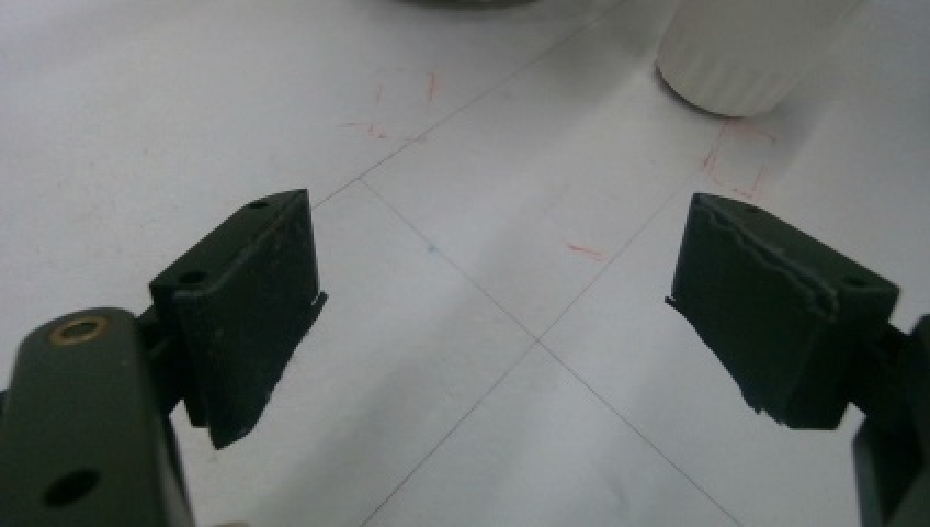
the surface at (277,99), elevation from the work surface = 0.0 inches
